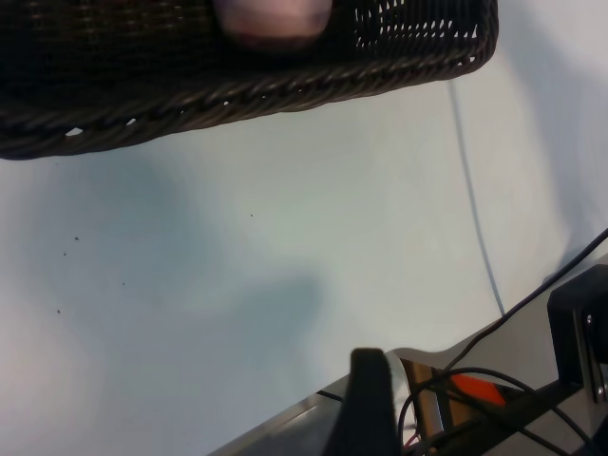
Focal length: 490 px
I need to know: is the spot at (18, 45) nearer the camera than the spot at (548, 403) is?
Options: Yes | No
Yes
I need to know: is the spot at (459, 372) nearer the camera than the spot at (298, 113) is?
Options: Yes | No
No
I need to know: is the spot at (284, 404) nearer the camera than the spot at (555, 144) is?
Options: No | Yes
Yes
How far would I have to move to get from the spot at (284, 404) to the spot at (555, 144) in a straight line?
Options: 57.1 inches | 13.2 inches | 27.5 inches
13.2 inches
